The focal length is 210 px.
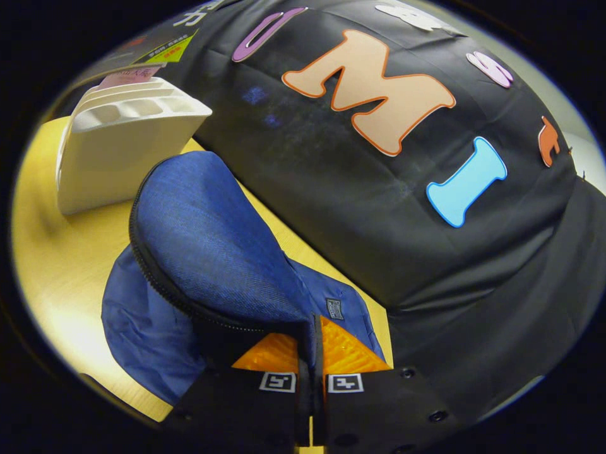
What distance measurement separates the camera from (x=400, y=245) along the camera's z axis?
51.2cm

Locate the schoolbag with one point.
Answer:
(207, 252)

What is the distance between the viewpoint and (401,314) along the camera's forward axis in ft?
1.99

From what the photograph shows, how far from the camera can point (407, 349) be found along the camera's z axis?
626mm

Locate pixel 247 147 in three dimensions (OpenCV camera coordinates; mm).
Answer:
(-156, -252, 512)

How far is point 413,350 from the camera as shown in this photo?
0.60 m

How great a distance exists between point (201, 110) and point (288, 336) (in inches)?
13.05

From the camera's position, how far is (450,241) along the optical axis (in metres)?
0.47

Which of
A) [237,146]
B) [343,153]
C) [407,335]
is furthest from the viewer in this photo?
[407,335]

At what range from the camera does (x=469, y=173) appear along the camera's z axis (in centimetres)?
38.9

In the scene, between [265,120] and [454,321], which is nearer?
[265,120]

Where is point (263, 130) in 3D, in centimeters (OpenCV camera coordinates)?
(-10.9, -29.5, 48.1)

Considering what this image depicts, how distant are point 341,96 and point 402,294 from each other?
0.68m

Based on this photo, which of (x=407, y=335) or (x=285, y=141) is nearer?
(x=285, y=141)

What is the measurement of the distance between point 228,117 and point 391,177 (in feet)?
1.64

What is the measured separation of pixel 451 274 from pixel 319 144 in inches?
23.27

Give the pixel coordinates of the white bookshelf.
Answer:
(118, 145)

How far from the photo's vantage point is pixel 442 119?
0.34 metres

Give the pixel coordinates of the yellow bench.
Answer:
[62,252]

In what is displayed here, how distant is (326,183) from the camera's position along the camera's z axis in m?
0.49
